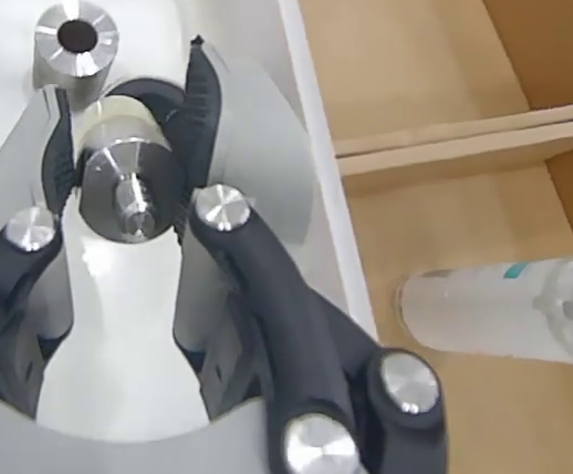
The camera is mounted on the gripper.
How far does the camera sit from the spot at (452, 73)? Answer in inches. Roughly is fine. 14 in
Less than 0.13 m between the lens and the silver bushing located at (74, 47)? No
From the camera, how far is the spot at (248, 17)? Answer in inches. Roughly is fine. 9 in
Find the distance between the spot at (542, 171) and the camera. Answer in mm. 376 mm
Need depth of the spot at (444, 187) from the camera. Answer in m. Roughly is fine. 0.34 m
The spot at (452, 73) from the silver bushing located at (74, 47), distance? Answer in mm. 250 mm
